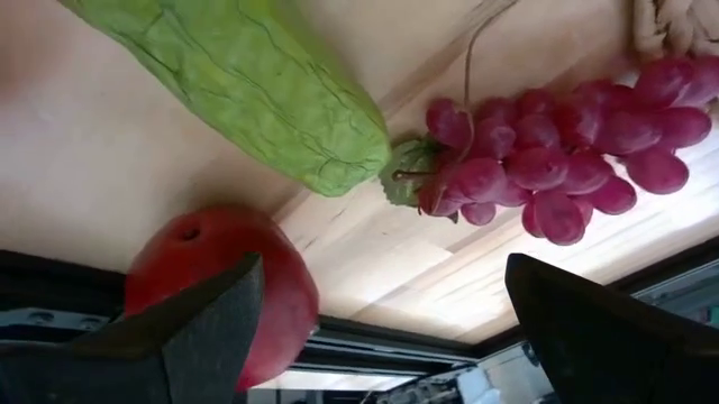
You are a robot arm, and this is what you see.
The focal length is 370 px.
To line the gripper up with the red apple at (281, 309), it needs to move 0.041 m to the left.
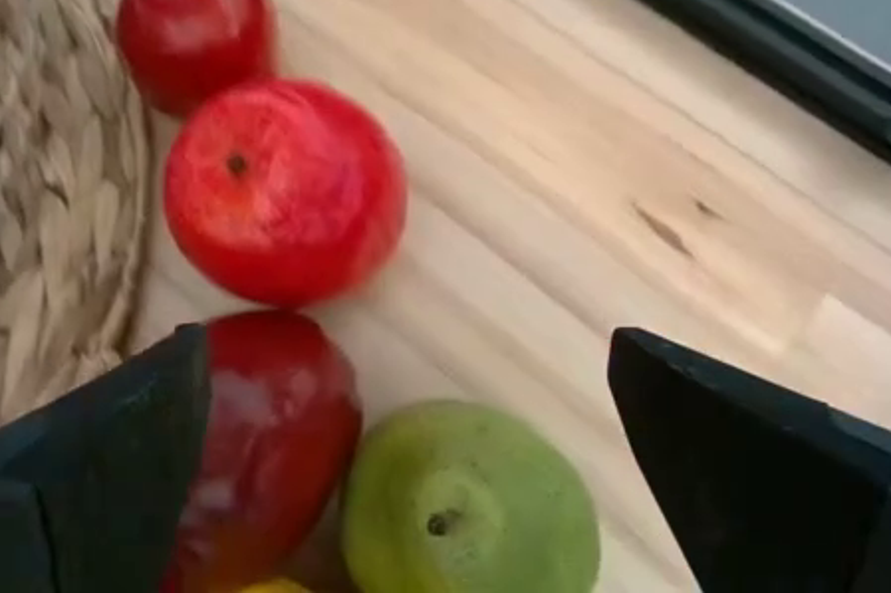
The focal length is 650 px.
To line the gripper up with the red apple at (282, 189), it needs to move 0.034 m to the left.
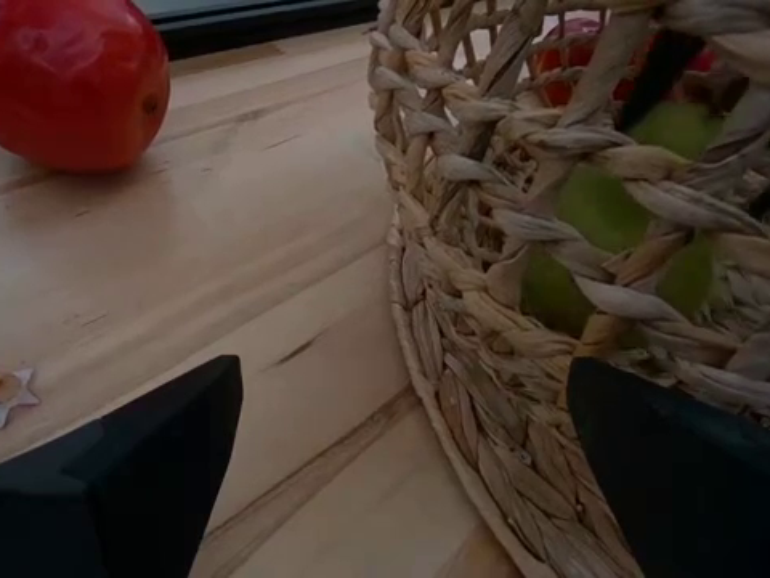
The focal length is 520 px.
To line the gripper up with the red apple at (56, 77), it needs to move 0.132 m to the left.
